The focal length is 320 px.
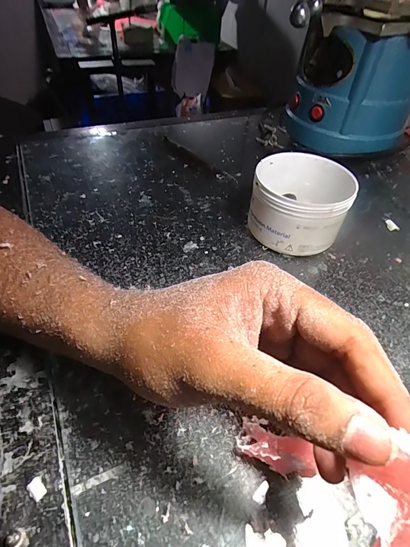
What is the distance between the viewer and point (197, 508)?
17.2 cm

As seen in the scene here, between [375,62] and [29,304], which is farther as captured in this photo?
[375,62]

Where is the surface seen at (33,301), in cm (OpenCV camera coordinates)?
(-9.4, 1.5, 17.9)

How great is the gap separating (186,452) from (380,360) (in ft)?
0.41

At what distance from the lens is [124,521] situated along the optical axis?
16.6cm

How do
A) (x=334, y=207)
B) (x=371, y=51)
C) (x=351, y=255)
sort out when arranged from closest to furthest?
(x=334, y=207), (x=351, y=255), (x=371, y=51)

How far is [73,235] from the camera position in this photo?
1.034 ft

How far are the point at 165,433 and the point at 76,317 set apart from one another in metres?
0.09

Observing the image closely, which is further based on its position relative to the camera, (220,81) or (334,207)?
(220,81)

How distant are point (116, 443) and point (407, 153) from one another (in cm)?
52.8

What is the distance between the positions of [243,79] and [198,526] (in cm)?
98.6

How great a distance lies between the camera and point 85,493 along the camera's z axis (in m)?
0.17

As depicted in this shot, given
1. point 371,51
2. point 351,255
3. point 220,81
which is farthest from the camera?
point 220,81

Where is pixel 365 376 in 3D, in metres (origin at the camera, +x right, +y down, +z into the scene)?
(0.063, 0.040, 0.127)

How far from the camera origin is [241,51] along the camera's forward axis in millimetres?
882

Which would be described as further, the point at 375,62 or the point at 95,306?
the point at 375,62

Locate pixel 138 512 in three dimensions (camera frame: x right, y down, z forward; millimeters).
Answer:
(-35, 124, 169)

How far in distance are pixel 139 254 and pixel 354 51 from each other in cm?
34.3

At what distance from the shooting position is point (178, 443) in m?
0.19

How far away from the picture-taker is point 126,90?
2.483 ft

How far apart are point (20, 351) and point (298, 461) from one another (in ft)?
0.64

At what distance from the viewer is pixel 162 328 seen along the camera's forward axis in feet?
0.45

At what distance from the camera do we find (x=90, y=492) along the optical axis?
17.4cm
